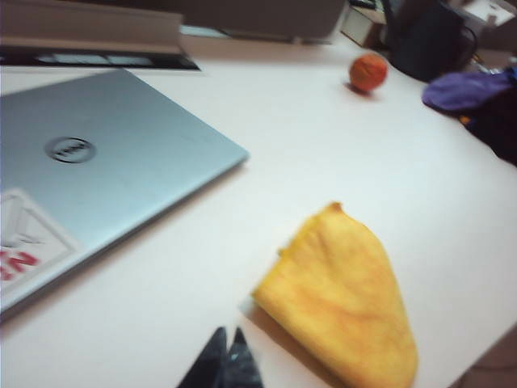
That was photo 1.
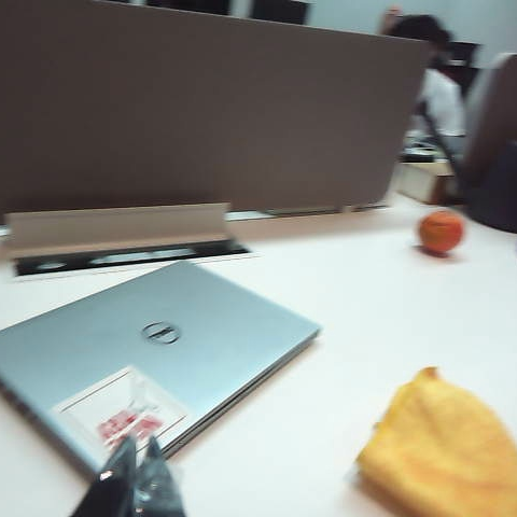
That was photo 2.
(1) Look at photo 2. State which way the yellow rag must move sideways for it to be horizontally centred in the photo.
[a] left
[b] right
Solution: a
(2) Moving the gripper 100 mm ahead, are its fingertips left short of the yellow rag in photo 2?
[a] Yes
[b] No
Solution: a
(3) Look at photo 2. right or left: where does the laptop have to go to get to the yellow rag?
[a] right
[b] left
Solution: a
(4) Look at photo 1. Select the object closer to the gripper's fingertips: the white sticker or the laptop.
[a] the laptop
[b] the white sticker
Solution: b
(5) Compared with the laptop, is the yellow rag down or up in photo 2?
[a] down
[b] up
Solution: a
